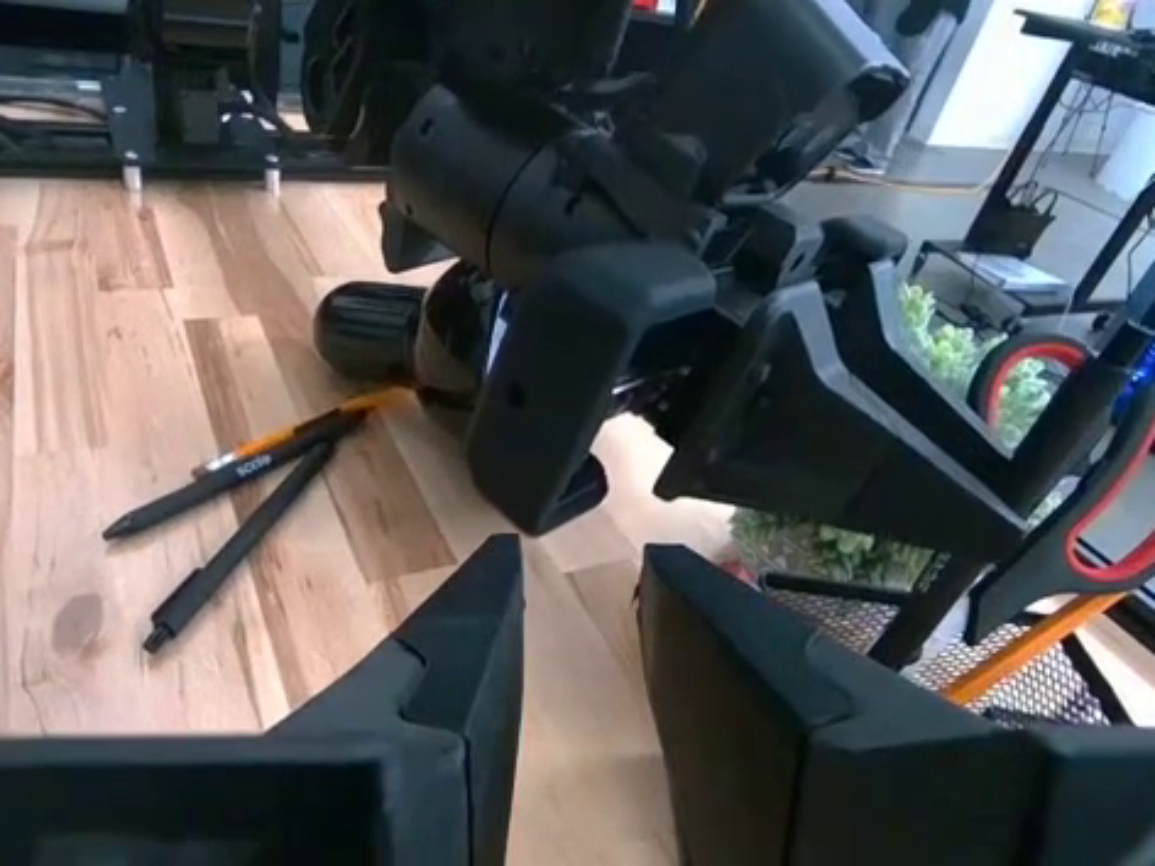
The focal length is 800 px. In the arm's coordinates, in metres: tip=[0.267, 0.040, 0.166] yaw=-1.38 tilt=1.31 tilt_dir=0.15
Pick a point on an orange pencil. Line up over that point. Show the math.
Orange pencil: at (1011, 659)
Spot straight below the gripper: below the picture
Error right in the picture ≈ 0.154 m
Error up in the picture ≈ 0.073 m
Picture right, in the arm's axes = (cos(yaw), sin(yaw)) = (cos(-1.38), sin(-1.38)) = (0.190, -0.982)
Picture up, in the arm's axes = (-sin(yaw), cos(yaw)) = (0.982, 0.190)
Move = error right · picture right + error up · picture up = 0.154 · (0.190, -0.982) + 0.073 · (0.982, 0.190) = (0.101, -0.137) m
Target = tip + move = (0.267, 0.040) + (0.101, -0.137) = (0.368, -0.097) m
Length of the move = √(0.101² + (-0.137)²) = 0.170 m
Lined up to begin with (within 0.02 m)? 0.170 ≥ 0.02, so no
